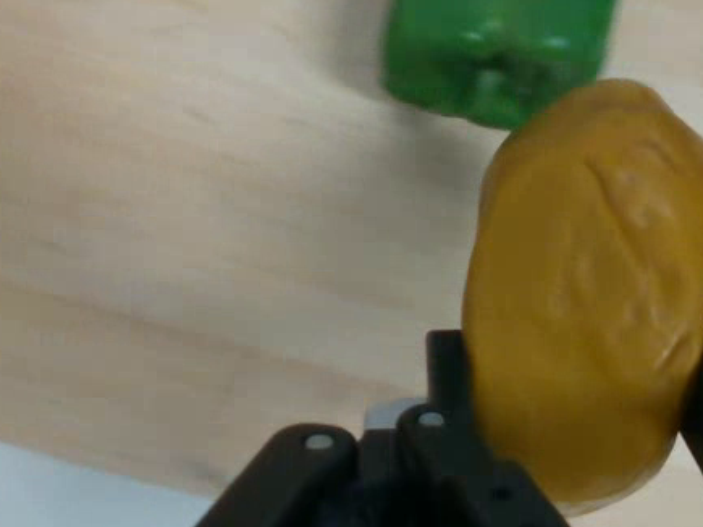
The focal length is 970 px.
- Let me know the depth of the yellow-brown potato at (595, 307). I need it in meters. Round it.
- 0.17 m
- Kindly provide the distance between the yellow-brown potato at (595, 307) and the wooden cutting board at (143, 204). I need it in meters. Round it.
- 0.17 m
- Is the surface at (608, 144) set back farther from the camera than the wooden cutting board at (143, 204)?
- Nope
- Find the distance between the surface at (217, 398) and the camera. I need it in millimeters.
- 289 mm
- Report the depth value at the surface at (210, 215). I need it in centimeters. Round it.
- 30 cm
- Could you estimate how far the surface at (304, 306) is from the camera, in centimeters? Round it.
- 29 cm
